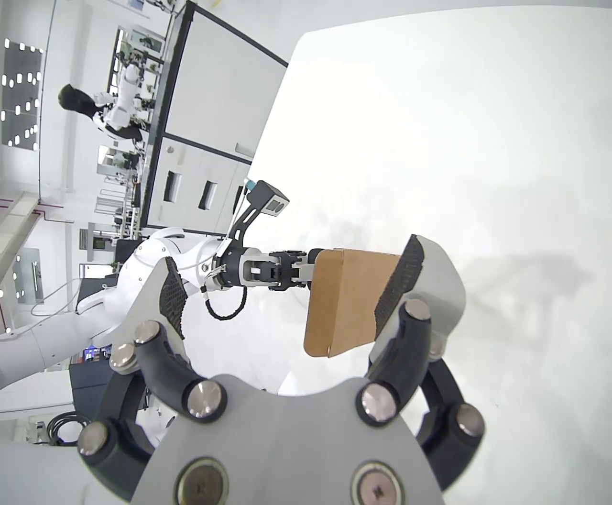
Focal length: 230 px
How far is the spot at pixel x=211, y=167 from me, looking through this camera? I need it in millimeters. Roughly 821 mm.
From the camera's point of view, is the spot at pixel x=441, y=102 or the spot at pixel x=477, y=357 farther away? The spot at pixel x=441, y=102.
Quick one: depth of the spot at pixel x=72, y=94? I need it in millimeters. Roughly 1476 mm.
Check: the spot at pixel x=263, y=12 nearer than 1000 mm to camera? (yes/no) No.
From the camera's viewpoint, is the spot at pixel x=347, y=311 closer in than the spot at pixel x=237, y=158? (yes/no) Yes.
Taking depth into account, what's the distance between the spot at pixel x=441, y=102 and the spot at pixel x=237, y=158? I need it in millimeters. Roughly 721 mm.
